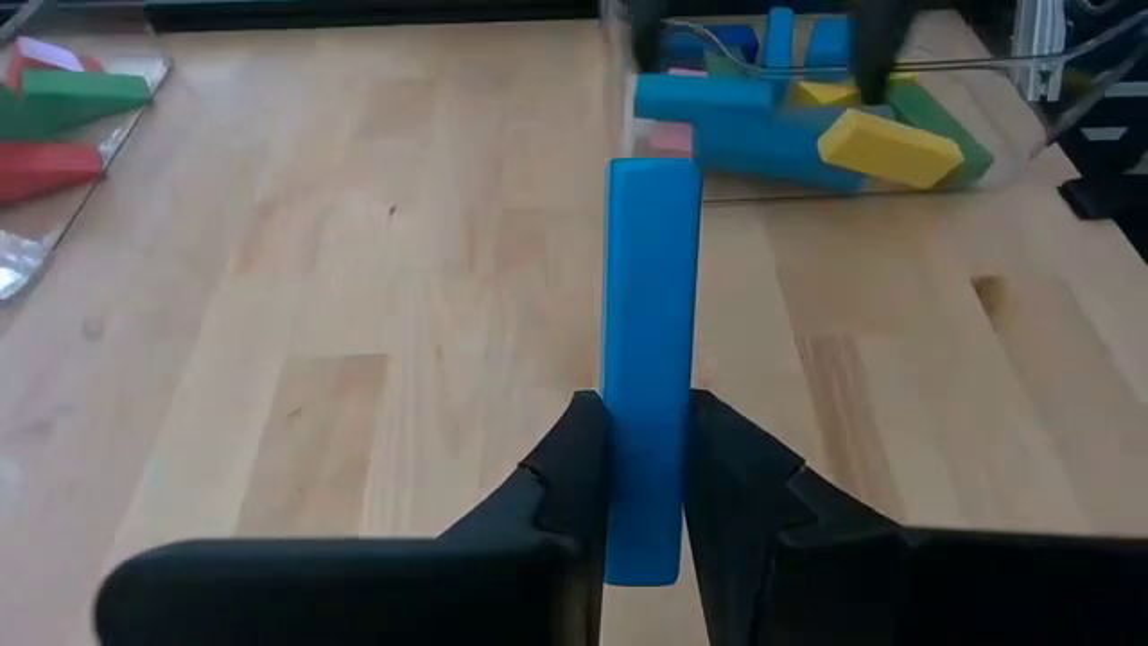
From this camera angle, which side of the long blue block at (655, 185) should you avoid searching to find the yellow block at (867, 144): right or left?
Left
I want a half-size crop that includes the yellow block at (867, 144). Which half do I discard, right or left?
Left
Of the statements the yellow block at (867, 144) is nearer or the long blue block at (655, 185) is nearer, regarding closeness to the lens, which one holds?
The long blue block is nearer
